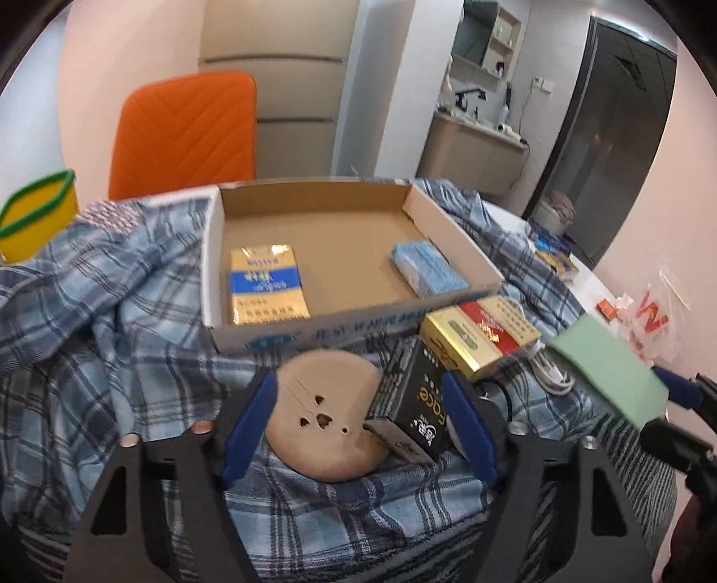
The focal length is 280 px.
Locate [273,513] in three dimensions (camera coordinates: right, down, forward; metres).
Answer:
(-0.045, 0.114, 0.109)

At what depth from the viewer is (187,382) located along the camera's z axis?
5.74 inches

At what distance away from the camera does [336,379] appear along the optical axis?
0.157 m

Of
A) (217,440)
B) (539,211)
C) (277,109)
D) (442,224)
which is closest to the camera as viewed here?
(217,440)

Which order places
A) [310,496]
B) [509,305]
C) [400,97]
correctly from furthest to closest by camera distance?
1. [400,97]
2. [509,305]
3. [310,496]

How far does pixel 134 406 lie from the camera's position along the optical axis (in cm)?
12.3

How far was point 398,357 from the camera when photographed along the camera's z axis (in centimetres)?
15.2

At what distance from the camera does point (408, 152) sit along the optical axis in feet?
3.817

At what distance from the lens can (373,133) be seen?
44.23 inches

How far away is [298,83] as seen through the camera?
71.2 cm

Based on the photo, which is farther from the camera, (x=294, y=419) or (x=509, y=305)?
(x=509, y=305)

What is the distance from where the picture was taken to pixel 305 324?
164 millimetres

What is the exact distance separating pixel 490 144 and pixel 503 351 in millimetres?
1566

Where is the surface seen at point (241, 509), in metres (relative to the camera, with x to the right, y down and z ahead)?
(-0.062, 0.113, 0.106)

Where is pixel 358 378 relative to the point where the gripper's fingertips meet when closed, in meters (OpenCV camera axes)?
(0.001, 0.013, 0.031)

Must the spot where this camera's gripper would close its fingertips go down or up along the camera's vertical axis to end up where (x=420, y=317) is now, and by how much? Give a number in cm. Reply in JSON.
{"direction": "up", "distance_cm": 2.1}

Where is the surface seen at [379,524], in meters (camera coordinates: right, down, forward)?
(0.011, 0.112, 0.104)

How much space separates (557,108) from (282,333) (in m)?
2.135

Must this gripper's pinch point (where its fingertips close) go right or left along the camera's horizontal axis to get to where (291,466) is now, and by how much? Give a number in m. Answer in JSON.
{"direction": "left", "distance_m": 0.034}

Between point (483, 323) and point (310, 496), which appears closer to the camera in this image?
point (310, 496)

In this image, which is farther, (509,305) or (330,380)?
(509,305)

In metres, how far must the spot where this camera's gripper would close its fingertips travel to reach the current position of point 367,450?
0.047

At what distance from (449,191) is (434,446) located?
1.347 ft

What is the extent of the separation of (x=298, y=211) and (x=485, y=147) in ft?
4.736

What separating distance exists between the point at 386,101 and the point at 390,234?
1.040 metres

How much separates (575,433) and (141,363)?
1.065 feet

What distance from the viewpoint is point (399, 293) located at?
0.797 feet
